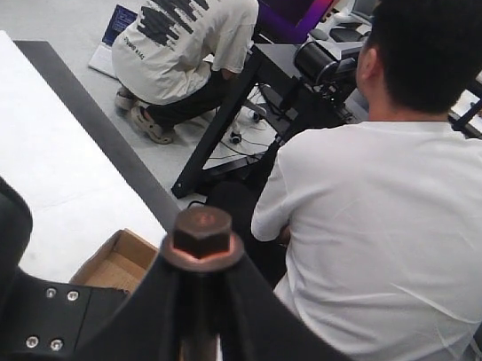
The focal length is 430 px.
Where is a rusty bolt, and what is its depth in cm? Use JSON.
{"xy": [203, 229], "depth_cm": 9.8}
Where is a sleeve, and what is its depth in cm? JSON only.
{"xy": [231, 51], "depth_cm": 176.9}
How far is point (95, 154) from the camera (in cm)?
70.8
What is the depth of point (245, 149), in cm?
229.0
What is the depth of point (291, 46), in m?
1.546
